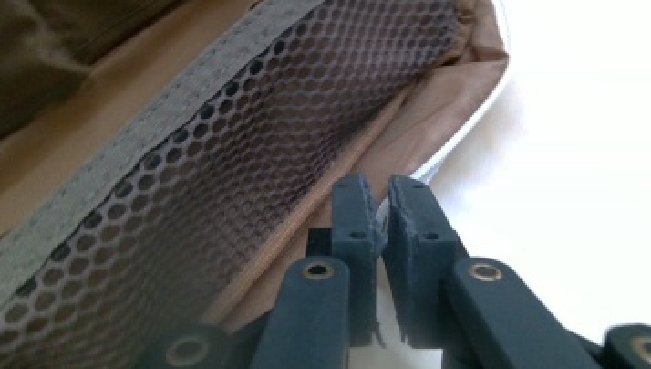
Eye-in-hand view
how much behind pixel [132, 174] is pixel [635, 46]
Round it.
around 7 centimeters
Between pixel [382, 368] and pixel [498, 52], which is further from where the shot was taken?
pixel [498, 52]
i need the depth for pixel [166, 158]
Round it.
around 9 centimeters
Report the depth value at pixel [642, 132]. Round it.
around 14 centimeters
